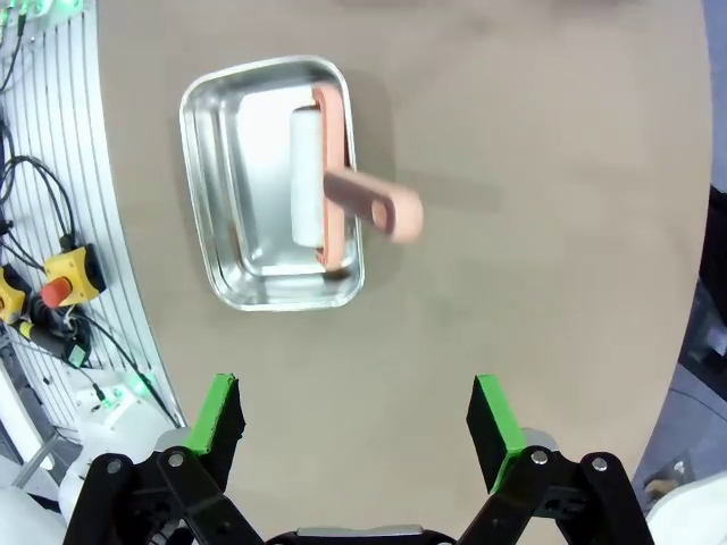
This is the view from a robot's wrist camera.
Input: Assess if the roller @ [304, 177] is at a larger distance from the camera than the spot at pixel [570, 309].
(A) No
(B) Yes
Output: (A) No
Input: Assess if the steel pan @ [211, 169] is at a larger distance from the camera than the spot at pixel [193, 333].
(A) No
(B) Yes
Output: (A) No
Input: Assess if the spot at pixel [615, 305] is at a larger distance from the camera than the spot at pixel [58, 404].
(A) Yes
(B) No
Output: (B) No
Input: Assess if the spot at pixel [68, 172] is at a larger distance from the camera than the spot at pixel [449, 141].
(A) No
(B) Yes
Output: (B) Yes
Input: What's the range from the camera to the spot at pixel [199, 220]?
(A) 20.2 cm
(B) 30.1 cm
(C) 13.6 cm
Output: (B) 30.1 cm
